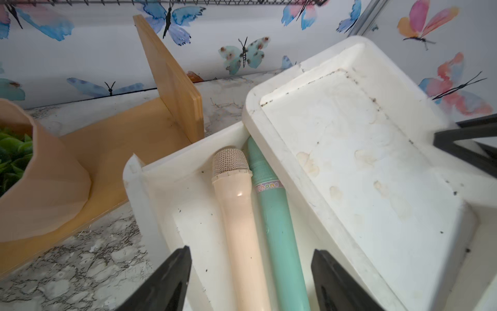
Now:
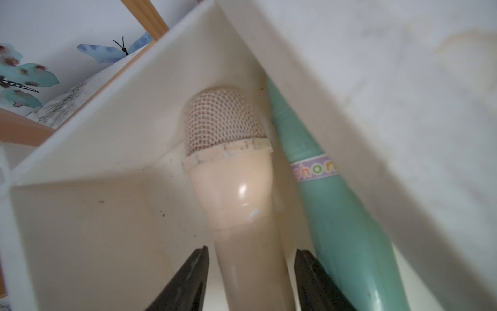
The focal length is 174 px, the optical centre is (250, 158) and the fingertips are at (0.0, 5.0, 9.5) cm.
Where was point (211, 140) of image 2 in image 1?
[233, 168]
